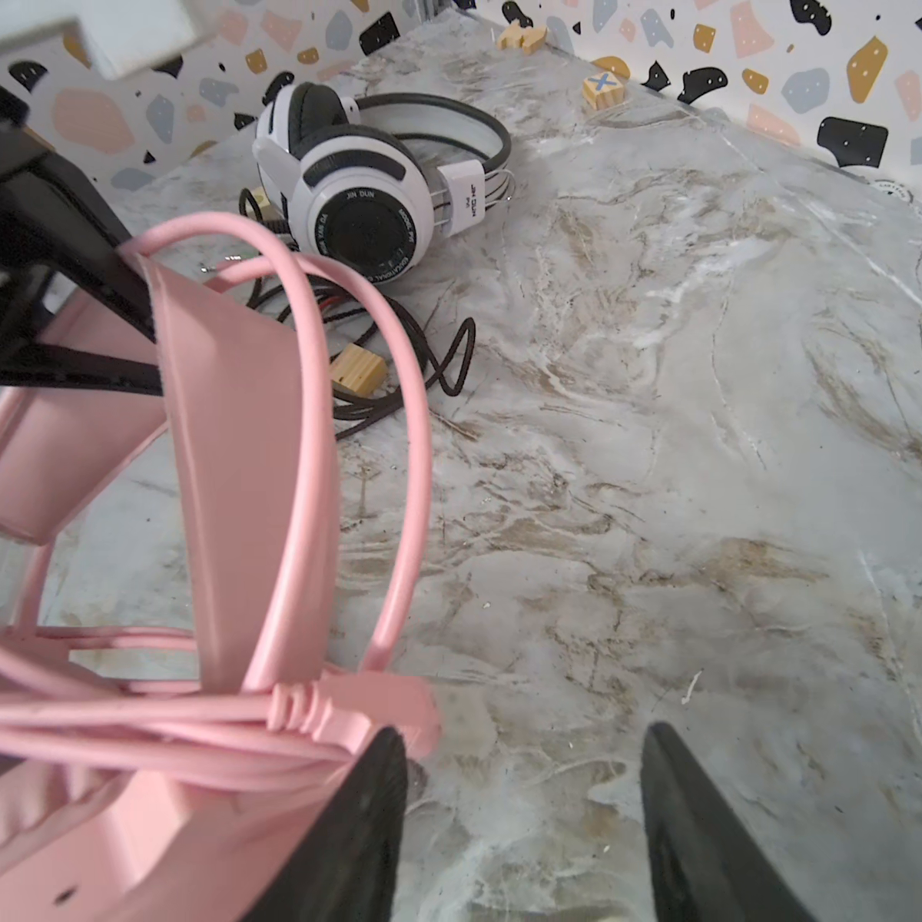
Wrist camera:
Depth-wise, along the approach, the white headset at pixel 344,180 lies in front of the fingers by 0.304 m.
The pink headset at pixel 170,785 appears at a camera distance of 0.098 m.
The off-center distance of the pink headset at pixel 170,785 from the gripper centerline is 0.066 m to the left.
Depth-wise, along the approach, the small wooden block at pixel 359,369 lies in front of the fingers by 0.275 m.
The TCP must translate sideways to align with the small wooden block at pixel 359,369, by 0.107 m to the left.
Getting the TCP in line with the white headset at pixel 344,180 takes 0.109 m to the left and 0.086 m up.
